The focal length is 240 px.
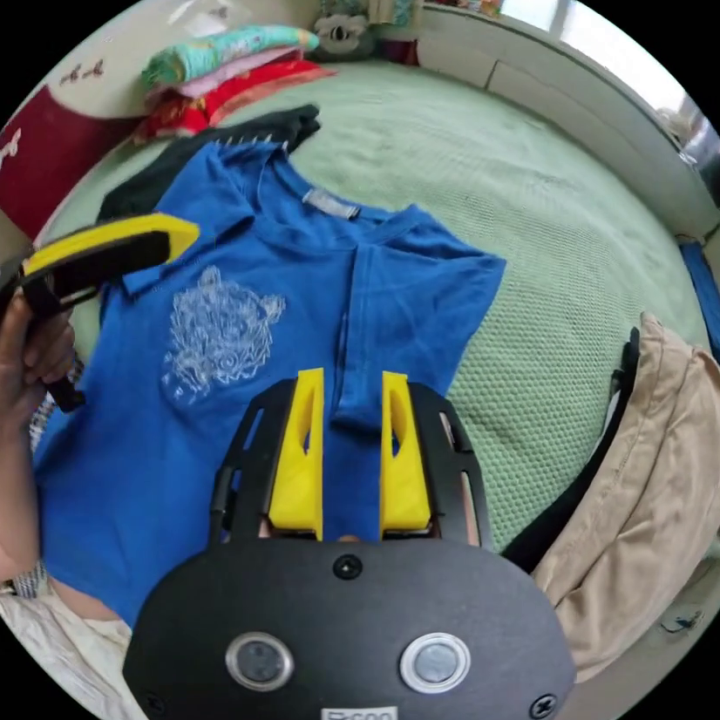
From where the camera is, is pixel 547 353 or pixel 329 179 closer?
pixel 547 353

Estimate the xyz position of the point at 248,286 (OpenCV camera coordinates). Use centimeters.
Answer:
(-11.5, -7.9, 23.5)

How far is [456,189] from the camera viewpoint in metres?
0.291

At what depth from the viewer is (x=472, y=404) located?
0.205 metres

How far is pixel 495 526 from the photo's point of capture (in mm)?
167

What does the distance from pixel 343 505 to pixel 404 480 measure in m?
0.139

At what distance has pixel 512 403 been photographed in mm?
203

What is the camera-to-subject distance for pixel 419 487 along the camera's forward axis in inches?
2.57

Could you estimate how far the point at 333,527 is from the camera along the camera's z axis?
0.170m

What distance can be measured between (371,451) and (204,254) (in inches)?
11.33

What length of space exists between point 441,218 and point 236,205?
25.3 centimetres

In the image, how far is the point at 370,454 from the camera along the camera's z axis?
0.628 feet

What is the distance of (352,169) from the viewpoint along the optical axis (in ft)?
0.975

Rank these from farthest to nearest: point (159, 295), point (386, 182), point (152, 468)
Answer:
point (386, 182), point (159, 295), point (152, 468)

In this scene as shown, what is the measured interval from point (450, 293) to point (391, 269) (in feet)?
0.204

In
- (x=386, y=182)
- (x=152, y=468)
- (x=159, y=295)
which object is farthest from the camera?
(x=386, y=182)

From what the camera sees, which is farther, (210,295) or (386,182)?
(386,182)

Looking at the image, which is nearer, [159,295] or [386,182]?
[159,295]

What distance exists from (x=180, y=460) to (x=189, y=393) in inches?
2.67

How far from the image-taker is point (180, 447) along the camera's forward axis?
19.0 centimetres

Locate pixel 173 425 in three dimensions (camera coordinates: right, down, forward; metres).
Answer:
(-0.187, 0.062, 0.195)

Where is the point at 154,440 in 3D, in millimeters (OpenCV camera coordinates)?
(-213, 78, 189)

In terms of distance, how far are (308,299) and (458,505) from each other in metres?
0.215
